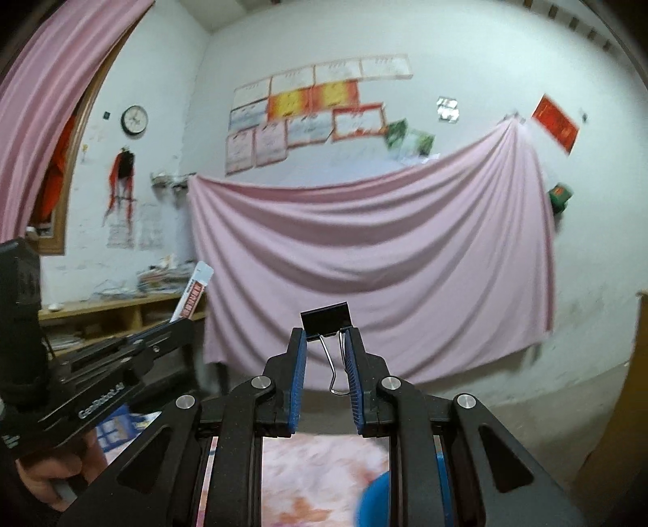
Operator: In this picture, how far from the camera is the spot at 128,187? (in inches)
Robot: 40.4
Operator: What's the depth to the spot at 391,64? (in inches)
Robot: 40.8
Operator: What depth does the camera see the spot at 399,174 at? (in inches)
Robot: 40.3
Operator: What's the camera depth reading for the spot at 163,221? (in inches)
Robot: 52.0
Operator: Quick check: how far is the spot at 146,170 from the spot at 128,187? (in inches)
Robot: 7.2
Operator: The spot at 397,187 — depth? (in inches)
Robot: 40.5
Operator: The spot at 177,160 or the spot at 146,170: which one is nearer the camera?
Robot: spot at 146,170
